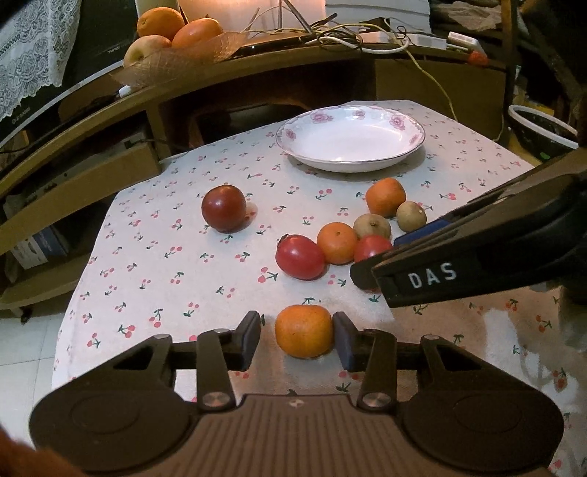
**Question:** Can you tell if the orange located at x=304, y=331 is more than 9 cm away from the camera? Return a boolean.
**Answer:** True

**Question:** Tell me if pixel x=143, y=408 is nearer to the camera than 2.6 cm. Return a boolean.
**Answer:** False

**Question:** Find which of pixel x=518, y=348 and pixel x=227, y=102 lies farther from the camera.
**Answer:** Pixel x=227, y=102, by depth.

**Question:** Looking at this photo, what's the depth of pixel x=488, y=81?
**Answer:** Looks like 45.5 cm.

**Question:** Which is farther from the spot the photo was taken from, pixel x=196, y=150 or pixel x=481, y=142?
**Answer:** Pixel x=196, y=150 is the more distant one.

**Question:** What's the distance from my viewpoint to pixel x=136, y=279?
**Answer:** I'd say 22.1 cm.

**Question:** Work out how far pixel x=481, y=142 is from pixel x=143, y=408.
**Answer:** That's roughly 45.8 cm.

